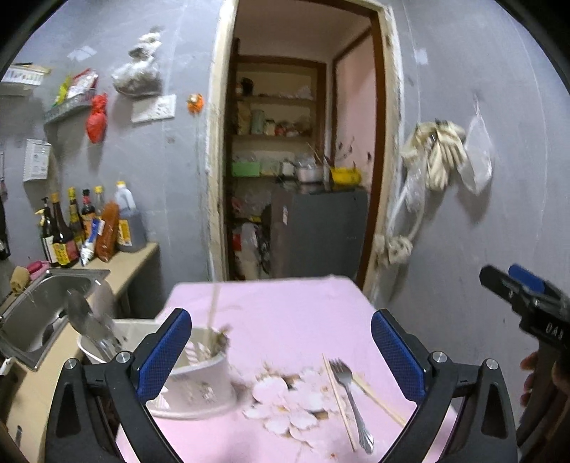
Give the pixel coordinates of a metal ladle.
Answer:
[85, 320]

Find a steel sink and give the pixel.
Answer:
[46,306]

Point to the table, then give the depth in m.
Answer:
[285, 313], 0.438 m

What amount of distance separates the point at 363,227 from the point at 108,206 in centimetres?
135.0

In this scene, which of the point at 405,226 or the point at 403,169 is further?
the point at 405,226

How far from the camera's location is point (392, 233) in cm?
84.5

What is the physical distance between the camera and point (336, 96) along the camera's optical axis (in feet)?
5.130

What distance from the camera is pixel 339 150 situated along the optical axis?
1.651 meters

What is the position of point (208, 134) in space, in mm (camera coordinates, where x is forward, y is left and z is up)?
(648, 249, 390)

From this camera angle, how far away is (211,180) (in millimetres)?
715

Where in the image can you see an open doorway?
(295, 160)

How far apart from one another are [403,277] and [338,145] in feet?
4.110

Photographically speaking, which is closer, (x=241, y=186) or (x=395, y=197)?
(x=395, y=197)

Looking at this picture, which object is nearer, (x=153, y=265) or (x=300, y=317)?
(x=300, y=317)

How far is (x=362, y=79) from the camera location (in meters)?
1.116

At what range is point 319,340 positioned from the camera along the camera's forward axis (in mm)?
377

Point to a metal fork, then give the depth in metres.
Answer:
[351, 398], 0.252 metres

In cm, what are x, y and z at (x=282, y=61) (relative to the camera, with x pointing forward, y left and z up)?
(149.9, -0.6, 174.4)

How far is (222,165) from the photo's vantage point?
736mm

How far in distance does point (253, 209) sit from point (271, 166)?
1.455 ft

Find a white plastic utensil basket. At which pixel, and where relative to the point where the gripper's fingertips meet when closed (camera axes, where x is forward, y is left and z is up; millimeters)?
[200, 388], offset (60, 88, -117)

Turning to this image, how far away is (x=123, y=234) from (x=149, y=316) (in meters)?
0.448

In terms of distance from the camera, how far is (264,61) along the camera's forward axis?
4.846ft
